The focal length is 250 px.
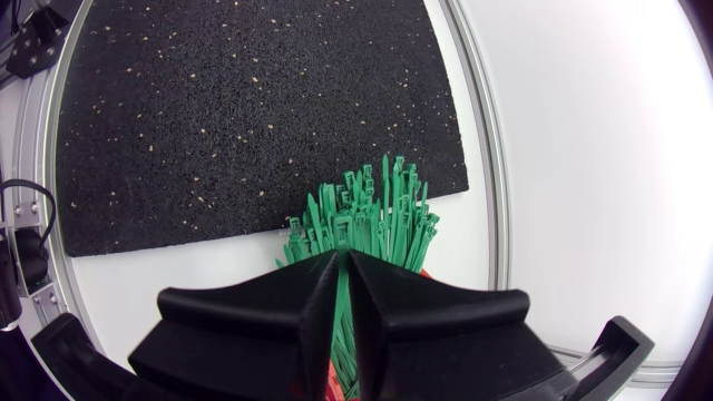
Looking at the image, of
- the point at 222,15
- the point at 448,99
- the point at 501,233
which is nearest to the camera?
the point at 222,15

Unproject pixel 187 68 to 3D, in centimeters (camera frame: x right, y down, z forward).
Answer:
(-17.3, -13.1, 21.5)

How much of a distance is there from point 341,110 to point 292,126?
6.6cm

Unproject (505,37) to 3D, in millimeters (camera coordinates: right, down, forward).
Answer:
(330, -313, 379)

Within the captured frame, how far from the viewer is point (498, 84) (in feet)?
1.397

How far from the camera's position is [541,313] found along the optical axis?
0.365m

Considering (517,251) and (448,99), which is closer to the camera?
(448,99)

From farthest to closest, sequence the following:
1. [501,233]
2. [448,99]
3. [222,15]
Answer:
[501,233] → [448,99] → [222,15]

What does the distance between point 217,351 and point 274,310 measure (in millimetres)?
13

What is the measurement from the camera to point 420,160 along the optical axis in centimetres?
35.2

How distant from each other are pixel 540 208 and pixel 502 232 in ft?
0.303

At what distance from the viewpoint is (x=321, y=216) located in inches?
7.81

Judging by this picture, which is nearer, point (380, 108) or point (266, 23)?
point (266, 23)

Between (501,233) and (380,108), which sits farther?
(501,233)

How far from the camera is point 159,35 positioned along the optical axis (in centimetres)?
19.5

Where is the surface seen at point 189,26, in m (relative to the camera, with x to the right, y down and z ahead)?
(-0.185, -0.192, 0.212)

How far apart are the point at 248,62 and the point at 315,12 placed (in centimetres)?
12.8

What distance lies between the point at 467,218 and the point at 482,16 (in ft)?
1.469

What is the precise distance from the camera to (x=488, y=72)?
0.432m

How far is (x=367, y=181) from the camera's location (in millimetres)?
216

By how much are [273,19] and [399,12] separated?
23.0 cm

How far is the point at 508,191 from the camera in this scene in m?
0.433

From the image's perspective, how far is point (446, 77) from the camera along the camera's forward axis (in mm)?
396
